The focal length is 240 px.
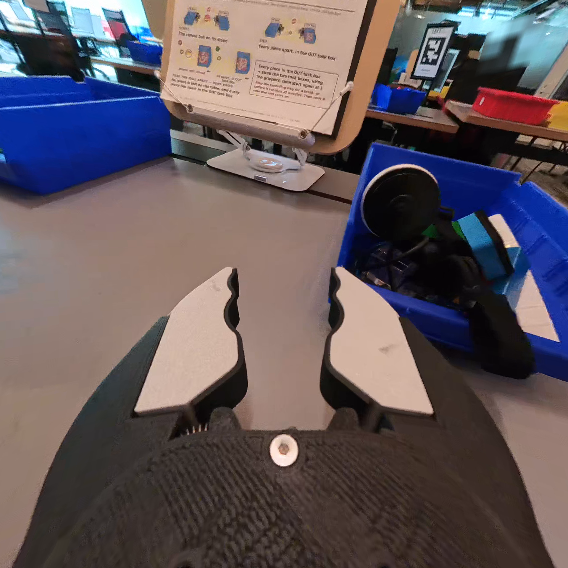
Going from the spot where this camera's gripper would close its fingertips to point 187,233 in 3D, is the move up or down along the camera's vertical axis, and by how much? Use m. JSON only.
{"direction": "up", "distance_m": 0.060}

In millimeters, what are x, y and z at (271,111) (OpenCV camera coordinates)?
(-19, -261, 360)

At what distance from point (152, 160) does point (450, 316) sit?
56.6cm

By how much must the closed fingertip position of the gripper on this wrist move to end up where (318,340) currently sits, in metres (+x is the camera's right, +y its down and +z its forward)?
(0.032, 0.060, 0.075)

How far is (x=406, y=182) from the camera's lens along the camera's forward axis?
21.0cm

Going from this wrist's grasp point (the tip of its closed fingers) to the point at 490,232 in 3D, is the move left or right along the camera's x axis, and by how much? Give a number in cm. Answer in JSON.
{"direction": "right", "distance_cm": 17.6}

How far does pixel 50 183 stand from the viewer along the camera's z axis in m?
0.338

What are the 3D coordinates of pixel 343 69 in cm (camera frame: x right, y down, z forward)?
(8.3, -30.4, 33.7)

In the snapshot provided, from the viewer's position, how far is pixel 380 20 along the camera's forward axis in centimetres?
31.8

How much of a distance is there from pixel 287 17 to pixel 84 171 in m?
0.377

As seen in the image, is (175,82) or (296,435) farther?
(175,82)

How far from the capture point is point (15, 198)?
0.327 m

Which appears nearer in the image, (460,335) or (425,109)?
(460,335)

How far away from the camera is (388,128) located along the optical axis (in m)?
1.395

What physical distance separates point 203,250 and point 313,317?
160 mm

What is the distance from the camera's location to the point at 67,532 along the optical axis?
1.67 inches

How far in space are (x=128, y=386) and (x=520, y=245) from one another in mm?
399

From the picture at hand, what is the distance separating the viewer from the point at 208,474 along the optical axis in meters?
0.046

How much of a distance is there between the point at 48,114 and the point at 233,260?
30.4 cm

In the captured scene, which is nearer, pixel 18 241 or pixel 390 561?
pixel 390 561

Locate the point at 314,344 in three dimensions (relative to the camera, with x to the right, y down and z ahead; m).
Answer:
(0.027, 0.055, 0.216)

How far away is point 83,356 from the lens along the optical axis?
0.602 ft

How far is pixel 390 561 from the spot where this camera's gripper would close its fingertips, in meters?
0.120

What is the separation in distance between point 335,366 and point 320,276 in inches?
8.58

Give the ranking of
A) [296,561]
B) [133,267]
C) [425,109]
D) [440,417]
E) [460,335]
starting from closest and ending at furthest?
[296,561] → [440,417] → [460,335] → [133,267] → [425,109]

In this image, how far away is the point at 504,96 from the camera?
118.4 cm

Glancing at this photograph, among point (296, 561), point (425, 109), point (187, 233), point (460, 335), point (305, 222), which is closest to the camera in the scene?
point (296, 561)
